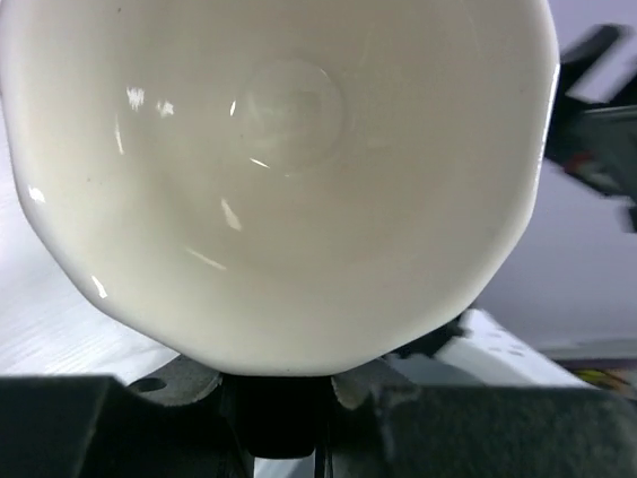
depth at the spot at 518,6 (mm) = 72
the spot at 542,286 depth from viewpoint (mm) = 752
the spot at 542,286 ↔ the spot at 215,376 distance (mm) = 785
the spot at 102,23 depth (mm) = 78
closer to viewer the spot at 12,444 vs the spot at 514,276 = spot at 12,444
Distance (the spot at 356,324, the spot at 102,23) (mm) = 71
distance from the spot at 12,444 to the spot at 514,276 (mm) = 827
the spot at 356,324 depth value (mm) = 80
